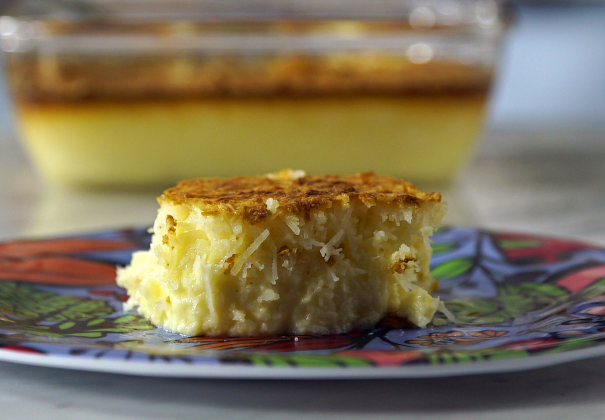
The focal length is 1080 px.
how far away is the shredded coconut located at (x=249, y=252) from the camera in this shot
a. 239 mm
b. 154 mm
a
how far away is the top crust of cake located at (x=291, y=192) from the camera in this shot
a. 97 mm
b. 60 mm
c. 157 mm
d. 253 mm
d
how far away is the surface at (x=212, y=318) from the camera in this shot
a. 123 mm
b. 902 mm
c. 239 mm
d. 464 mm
c
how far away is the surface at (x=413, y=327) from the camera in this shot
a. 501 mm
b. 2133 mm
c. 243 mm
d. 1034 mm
c
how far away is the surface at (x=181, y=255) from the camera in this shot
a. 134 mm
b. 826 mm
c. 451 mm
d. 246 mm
d
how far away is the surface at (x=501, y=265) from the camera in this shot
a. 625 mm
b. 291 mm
b
